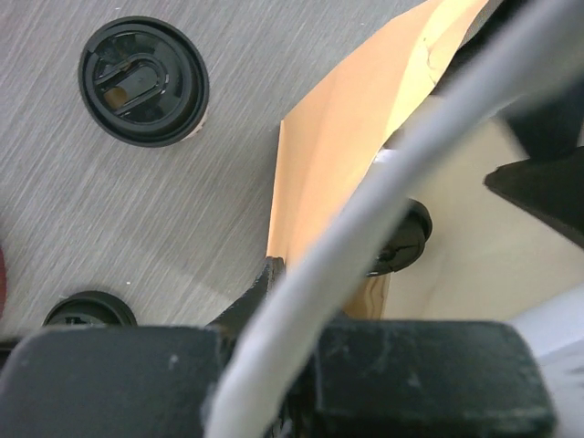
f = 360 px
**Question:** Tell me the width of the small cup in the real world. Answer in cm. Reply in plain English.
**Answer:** I'd put it at 8.5 centimeters.

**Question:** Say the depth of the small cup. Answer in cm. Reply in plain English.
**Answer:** 24.1 centimeters from the camera.

